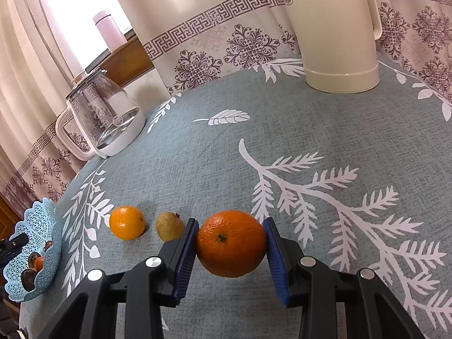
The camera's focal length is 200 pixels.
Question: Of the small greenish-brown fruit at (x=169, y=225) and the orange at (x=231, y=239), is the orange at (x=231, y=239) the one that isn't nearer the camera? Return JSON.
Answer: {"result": "no"}

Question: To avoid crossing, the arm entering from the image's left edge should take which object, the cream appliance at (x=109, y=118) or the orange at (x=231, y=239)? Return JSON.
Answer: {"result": "the cream appliance"}

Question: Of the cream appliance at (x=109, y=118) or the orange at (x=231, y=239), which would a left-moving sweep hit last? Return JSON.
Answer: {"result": "the cream appliance"}

